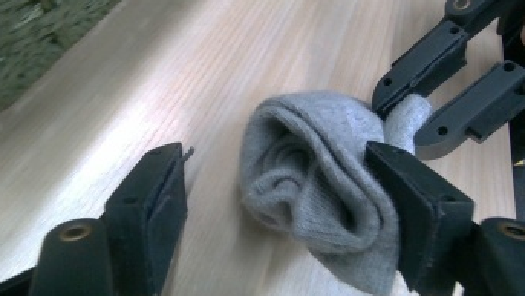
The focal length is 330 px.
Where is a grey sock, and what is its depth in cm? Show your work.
Position in the image: (314, 195)
Endpoints: (303, 94), (328, 267)
Size in pixels = sqrt((328 - 303)^2 + (267 - 94)^2) = 175 px
Real size: about 4.4 cm
Depth = focal length * real size / size in pixels = 330 * 4.4 / 175 = 8.3 cm
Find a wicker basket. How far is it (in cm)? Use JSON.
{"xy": [6, 13], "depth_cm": 8.4}
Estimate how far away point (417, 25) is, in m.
0.20
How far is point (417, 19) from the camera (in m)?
0.20
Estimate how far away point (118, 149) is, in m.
0.11
